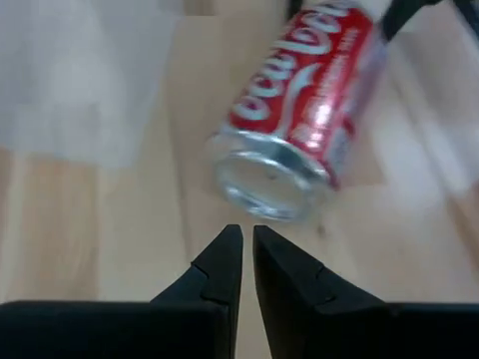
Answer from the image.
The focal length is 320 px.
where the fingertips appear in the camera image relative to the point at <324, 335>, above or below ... above
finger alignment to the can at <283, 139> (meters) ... right: 0.021, then up: 0.023
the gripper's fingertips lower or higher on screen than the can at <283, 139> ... lower
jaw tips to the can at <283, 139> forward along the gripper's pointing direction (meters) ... 0.050
